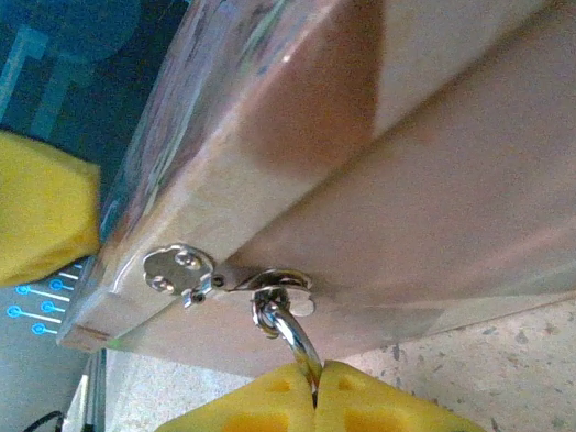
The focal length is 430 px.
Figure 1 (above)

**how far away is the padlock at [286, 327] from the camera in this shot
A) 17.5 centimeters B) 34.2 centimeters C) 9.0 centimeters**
C

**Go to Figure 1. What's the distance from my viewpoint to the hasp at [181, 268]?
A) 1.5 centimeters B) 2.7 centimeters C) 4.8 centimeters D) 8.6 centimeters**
D

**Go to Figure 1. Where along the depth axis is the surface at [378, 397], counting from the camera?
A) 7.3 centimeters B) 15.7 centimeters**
A

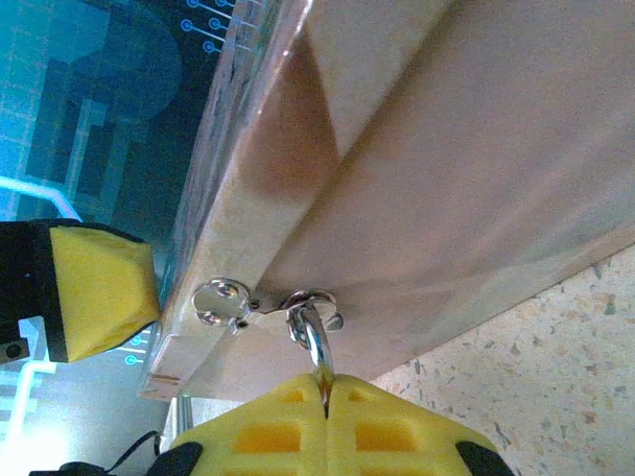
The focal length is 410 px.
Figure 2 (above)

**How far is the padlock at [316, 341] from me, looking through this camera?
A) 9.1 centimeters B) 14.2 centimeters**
A

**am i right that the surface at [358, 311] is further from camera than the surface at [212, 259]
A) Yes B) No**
A

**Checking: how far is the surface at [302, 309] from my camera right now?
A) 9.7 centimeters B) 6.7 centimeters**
A

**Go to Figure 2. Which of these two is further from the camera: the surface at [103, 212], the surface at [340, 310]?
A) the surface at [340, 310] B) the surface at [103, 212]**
B

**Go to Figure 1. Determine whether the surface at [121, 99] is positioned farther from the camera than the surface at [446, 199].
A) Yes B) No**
A

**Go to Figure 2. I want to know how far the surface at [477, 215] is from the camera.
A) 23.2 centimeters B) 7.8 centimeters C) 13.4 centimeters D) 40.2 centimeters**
B

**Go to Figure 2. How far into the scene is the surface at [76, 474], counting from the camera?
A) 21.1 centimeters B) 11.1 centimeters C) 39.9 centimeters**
C

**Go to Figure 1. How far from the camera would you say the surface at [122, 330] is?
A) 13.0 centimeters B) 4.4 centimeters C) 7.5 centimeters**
A

